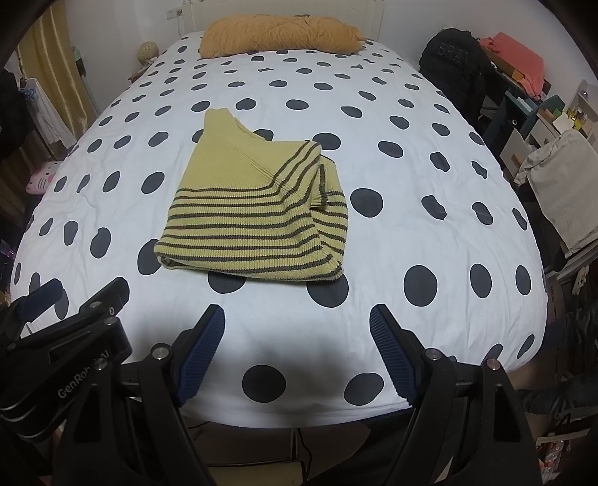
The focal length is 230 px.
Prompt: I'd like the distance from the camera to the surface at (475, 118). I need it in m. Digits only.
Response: 1.072

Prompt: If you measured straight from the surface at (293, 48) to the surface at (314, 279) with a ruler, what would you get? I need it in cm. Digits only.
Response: 115.3

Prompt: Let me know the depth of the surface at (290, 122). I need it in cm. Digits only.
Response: 48.7

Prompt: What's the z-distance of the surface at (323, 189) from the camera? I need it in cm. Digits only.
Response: 31.9

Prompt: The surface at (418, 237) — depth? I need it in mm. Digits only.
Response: 347

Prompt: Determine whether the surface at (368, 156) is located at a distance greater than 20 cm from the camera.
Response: Yes

